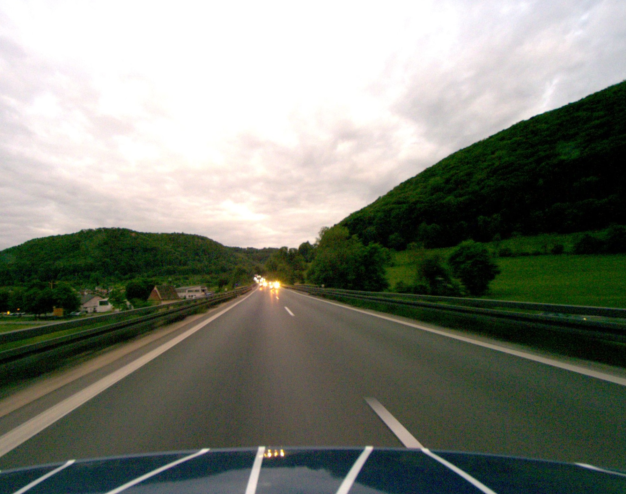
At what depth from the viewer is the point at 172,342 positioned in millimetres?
9076

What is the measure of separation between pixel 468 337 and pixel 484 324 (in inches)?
34.5

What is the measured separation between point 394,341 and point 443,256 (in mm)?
77169

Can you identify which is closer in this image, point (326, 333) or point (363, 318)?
point (326, 333)

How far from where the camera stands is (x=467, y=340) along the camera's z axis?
954cm

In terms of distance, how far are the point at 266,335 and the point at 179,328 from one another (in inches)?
174

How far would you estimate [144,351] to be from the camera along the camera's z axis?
7.65 meters

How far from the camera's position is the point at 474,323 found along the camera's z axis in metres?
9.37

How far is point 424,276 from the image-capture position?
79380 mm

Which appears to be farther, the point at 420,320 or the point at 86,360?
the point at 420,320

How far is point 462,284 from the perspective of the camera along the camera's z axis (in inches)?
3256

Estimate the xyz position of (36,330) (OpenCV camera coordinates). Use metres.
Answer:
(-64.74, 18.95, 63.49)

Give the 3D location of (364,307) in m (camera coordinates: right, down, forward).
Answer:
(3.04, 3.77, 20.01)

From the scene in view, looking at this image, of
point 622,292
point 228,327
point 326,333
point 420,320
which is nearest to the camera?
point 326,333

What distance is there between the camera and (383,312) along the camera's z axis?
16977mm

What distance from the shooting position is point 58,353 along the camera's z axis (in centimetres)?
506

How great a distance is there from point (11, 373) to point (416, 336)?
994cm

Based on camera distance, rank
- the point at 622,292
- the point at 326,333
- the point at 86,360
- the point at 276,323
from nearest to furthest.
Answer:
the point at 86,360 → the point at 326,333 → the point at 276,323 → the point at 622,292

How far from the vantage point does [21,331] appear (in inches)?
2439

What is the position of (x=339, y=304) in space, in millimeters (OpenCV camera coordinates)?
(1975, 4607, 25737)

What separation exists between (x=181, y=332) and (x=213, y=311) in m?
8.99

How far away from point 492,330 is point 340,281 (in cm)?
6098

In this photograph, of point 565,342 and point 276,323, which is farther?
point 276,323
